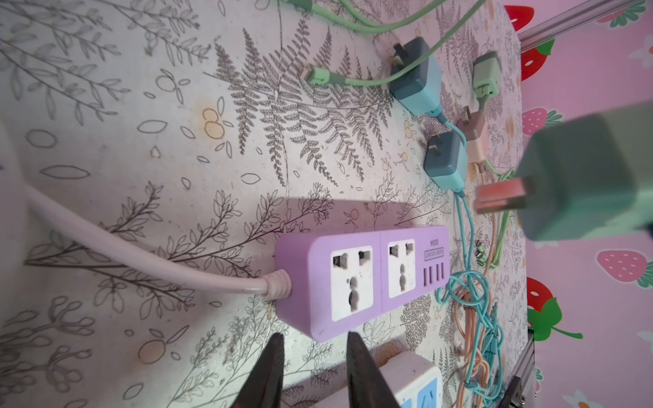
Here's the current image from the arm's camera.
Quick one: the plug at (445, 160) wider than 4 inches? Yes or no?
no
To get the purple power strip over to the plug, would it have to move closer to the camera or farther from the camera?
farther
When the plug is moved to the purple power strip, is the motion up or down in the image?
down
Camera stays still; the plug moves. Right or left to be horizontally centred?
left
